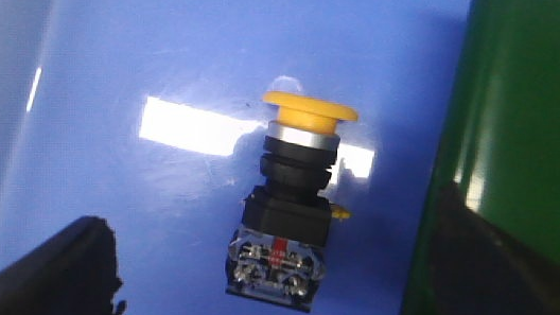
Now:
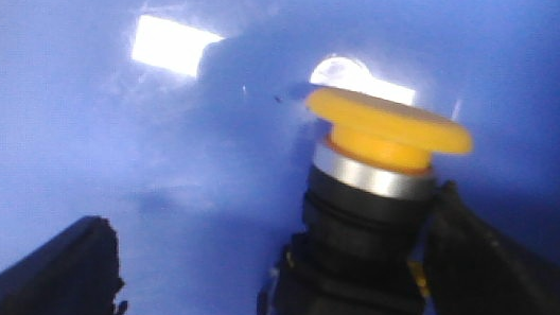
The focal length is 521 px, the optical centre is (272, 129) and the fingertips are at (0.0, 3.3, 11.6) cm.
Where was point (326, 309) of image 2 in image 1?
[271, 216]
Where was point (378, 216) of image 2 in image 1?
[303, 159]
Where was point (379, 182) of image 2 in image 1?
[304, 139]
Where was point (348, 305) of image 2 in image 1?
[285, 214]
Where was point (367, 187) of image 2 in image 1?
[297, 142]
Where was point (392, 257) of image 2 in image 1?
[313, 187]
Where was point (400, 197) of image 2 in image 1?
[318, 148]
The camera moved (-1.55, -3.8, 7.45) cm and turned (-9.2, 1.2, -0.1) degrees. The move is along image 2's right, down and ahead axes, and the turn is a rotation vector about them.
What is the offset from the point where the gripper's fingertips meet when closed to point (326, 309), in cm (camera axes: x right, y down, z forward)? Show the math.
In image 1: (271, 216)
Lens distortion: small
Corrected for the turn = (271, 216) rotated by (9.2, -1.2, 0.1) degrees = (260, 132)
Parallax in y = 132 - 309 = -177 px
Pixels from centre = 132 - 129 = 3 px
Depth = (focal length * move down - pixels from centre * move ahead) / parallax = (521 * (-3.8) - 3 * 7.45) / (-177) = (-1979.8 - 22.35) / (-177) = -2002.15 / (-177) = 11.3 cm
Right of the camera = (x - centre x) * depth / focal length = (326 - 272) * 11.3 / 521 = 1.2 cm
Down from the camera = (y - centre y) * depth / focal length = (309 - 129) * 11.3 / 521 = 3.9 cm
From the fingertips = (right, down, depth) - fingertips = (1.2, 3.9, 11.3) - (0.0, 3.3, 11.6) = (1.2, 0.6, -0.3) cm
Between the fingers? yes
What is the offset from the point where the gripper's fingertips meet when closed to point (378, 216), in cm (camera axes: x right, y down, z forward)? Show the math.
In image 1: (303, 159)
Lens distortion: small
Corrected for the turn = (303, 159) rotated by (9.2, -1.2, 0.1) degrees = (292, 75)
Parallax in y = 75 - 216 = -141 px
Pixels from centre = 75 - 129 = -54 px
Depth = (focal length * move down - pixels from centre * move ahead) / parallax = (521 * (-3.8) - (-54) * 7.45) / (-141) = (-1979.8 - (-402.3)) / (-141) = -1577.5 / (-141) = 11.2 cm
Right of the camera = (x - centre x) * depth / focal length = (378 - 272) * 11.2 / 521 = 2.3 cm
Down from the camera = (y - centre y) * depth / focal length = (216 - 129) * 11.2 / 521 = 1.9 cm
From the fingertips = (right, down, depth) - fingertips = (2.3, 1.9, 11.2) - (0.0, 3.3, 11.6) = (2.3, -1.4, -0.4) cm
Between the fingers? maybe
